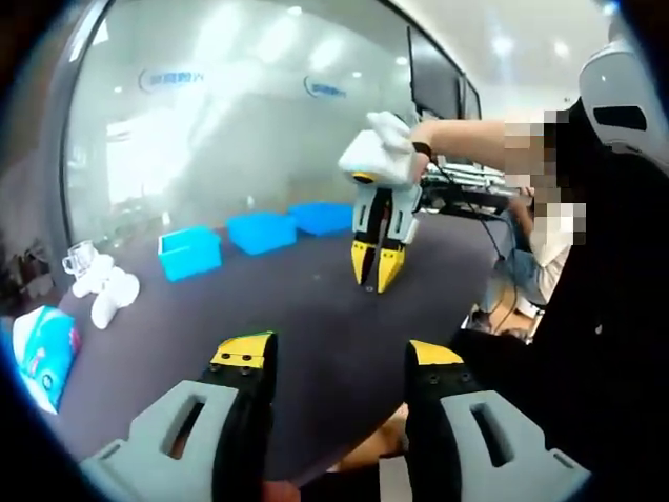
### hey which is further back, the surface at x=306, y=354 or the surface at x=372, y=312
The surface at x=372, y=312.

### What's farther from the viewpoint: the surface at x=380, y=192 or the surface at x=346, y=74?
The surface at x=346, y=74.

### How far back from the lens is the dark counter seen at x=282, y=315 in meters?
0.239 m.

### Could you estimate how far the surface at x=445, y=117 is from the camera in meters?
0.807 m.

